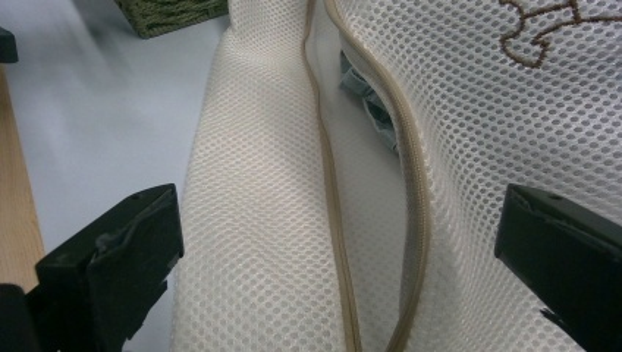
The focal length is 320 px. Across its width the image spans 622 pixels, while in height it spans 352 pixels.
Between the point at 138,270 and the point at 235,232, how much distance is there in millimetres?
92

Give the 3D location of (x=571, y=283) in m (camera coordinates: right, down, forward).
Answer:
(0.054, 0.022, 0.066)

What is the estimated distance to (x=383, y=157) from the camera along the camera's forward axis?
0.20 m

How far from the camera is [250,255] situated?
0.15 metres

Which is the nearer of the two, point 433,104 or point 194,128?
point 433,104

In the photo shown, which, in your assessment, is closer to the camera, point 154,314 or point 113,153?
point 154,314

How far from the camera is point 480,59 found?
142 millimetres

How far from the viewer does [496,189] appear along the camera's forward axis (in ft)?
0.47

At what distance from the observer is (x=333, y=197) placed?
6.85 inches

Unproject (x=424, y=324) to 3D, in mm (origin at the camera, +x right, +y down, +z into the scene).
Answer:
(41, 52, 112)

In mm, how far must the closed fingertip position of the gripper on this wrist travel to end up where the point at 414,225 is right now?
29

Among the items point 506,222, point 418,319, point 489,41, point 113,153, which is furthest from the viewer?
point 113,153

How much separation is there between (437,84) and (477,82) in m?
0.02

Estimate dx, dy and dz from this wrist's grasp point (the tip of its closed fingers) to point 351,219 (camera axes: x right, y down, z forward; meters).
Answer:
(0.013, 0.014, 0.054)

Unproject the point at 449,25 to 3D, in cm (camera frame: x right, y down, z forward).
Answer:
(6.3, -6.8, 14.2)

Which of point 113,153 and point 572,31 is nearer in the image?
point 572,31

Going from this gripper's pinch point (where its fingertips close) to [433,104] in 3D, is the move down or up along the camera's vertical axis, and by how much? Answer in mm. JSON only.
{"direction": "up", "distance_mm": 42}

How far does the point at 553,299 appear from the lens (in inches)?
2.75

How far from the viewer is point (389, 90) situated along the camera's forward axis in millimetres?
117

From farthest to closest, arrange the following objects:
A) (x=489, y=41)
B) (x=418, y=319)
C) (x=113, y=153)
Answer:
1. (x=113, y=153)
2. (x=489, y=41)
3. (x=418, y=319)

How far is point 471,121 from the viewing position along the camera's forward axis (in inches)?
5.75

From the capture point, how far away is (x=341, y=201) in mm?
172

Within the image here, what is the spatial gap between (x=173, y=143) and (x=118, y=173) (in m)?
0.04

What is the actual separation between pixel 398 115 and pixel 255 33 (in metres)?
0.18

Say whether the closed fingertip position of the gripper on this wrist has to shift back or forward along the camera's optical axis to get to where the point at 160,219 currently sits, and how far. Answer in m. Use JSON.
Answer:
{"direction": "back", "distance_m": 0.037}

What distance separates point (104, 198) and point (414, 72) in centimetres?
18.1

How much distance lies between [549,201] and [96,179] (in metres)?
0.22
